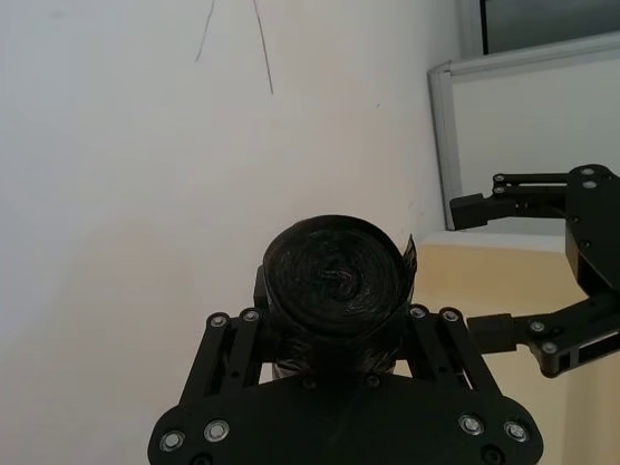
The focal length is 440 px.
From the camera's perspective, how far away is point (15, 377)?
207 mm

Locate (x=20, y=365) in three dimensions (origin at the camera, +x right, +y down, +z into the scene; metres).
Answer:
(-0.138, 0.063, 0.210)

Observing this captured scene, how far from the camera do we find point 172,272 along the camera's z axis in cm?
28.7

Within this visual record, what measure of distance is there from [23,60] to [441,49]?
646 mm

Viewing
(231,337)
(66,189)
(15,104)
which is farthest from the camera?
(66,189)

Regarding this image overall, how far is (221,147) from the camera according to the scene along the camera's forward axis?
0.320 metres

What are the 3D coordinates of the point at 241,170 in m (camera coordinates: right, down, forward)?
(-0.052, -0.048, 0.338)

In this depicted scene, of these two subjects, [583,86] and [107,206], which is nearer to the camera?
[107,206]

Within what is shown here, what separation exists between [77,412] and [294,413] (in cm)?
17.6

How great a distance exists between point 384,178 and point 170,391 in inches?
14.47

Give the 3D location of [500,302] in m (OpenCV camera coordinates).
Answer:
(0.212, 0.078, 0.484)

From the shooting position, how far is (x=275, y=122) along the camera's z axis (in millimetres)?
368

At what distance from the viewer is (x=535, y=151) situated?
26.03 inches

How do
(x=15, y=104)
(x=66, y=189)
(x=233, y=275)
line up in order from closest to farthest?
(x=15, y=104), (x=66, y=189), (x=233, y=275)

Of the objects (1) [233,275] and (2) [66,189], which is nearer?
(2) [66,189]

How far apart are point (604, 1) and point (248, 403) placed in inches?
34.62

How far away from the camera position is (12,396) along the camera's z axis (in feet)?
0.675

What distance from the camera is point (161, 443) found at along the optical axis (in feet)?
0.352

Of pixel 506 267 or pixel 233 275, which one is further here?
pixel 506 267

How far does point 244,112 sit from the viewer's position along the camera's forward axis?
0.337 m

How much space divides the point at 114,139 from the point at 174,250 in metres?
0.078

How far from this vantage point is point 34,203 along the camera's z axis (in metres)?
0.215

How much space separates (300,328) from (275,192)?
0.257 meters
